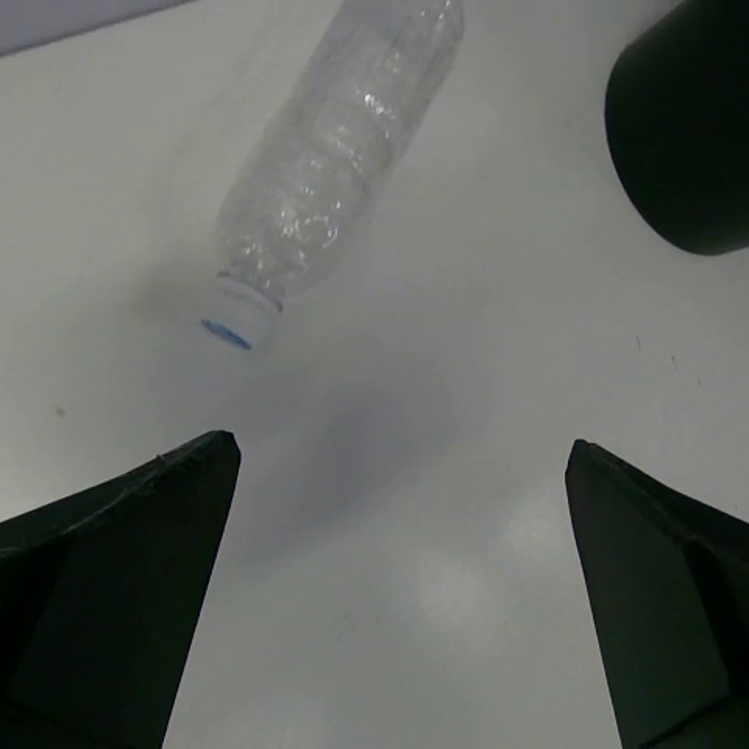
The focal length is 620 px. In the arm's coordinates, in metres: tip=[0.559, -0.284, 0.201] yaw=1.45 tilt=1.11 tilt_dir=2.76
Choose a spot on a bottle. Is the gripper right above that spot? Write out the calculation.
Bottle: at (319, 164)
Where the gripper would land: (256, 464)
Error right in the picture ≈ 0.009 m
Error up in the picture ≈ 0.132 m
Picture right, in the arm's axes = (cos(yaw), sin(yaw)) = (cos(1.45), sin(1.45)) = (0.121, 0.993)
Picture up, in the arm's axes = (-sin(yaw), cos(yaw)) = (-0.993, 0.121)
Move = error right × picture right + error up × picture up = 0.009 × (0.121, 0.993) + 0.132 × (-0.993, 0.121) = (-0.130, 0.025) m
New position = tip + move = (0.559, -0.284) + (-0.130, 0.025) = (0.429, -0.259) m
Distance to move = √((-0.130)² + 0.025²) = 0.132 m
Lined up (within 0.02 m)? 0.132 ≥ 0.02, so no
